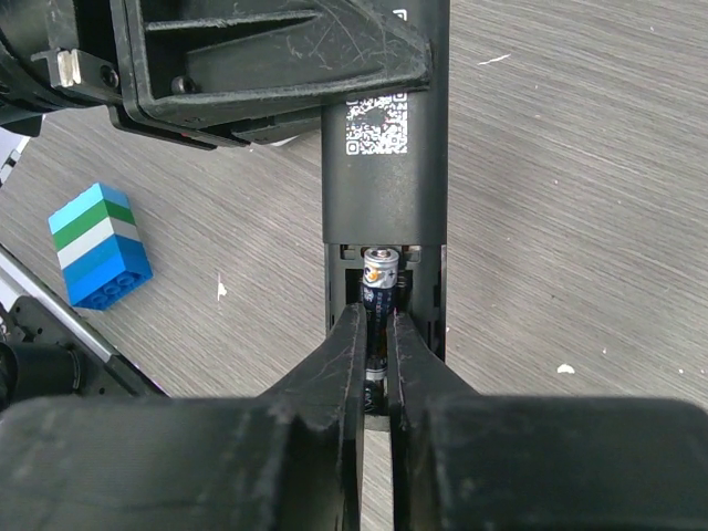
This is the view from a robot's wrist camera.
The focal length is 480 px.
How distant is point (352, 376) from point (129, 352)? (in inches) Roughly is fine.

16 in.

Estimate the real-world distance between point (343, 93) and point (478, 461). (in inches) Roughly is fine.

5 in.

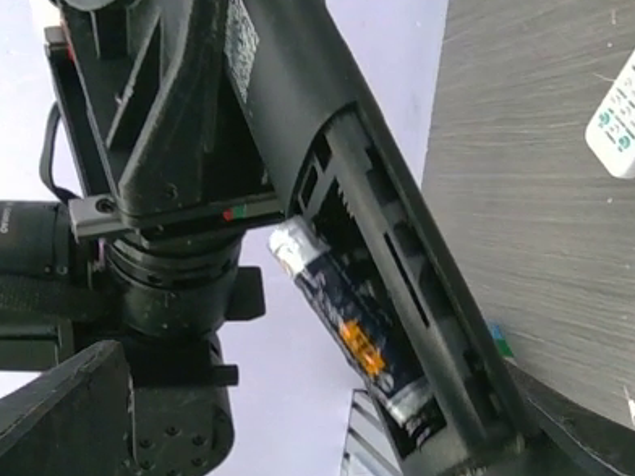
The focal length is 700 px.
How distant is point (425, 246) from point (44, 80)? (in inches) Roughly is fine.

25 in.

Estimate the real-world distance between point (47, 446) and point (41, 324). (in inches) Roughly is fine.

8 in.

